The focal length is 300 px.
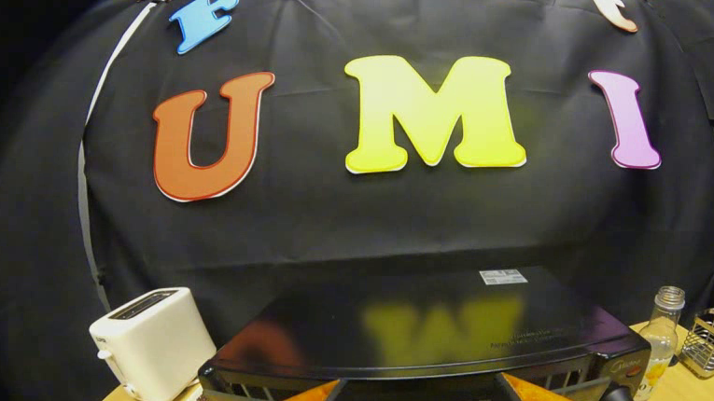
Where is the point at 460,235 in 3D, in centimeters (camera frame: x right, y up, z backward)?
(16.8, -6.2, -46.2)

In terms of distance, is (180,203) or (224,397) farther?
(180,203)

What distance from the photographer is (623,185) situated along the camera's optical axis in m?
0.423

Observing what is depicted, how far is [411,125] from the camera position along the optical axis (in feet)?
1.624

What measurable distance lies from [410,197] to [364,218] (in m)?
0.084

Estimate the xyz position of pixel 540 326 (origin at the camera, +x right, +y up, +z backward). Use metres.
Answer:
(0.119, -0.091, -0.151)

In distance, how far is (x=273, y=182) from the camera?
51.0cm

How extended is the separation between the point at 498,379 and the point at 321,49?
2.078ft

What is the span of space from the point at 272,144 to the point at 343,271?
11.25 inches

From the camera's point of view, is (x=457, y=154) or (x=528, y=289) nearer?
(x=528, y=289)

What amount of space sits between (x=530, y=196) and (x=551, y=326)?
36.5cm

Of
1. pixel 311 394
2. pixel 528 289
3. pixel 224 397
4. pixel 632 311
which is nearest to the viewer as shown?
pixel 311 394

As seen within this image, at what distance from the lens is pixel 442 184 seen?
18.74 inches

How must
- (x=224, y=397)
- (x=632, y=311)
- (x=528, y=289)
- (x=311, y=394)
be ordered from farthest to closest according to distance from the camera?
(x=632, y=311)
(x=528, y=289)
(x=224, y=397)
(x=311, y=394)

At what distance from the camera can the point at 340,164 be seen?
19.71 inches

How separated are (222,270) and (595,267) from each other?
71.1 centimetres

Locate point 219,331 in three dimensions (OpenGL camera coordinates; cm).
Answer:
(-28.9, -26.8, -49.7)

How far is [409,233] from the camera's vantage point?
47.4 cm

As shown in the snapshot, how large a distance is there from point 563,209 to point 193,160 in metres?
0.705

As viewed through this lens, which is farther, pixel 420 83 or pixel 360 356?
pixel 420 83

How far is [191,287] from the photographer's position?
0.508 m

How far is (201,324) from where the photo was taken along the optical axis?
446mm

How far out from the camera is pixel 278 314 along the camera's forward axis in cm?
23.8
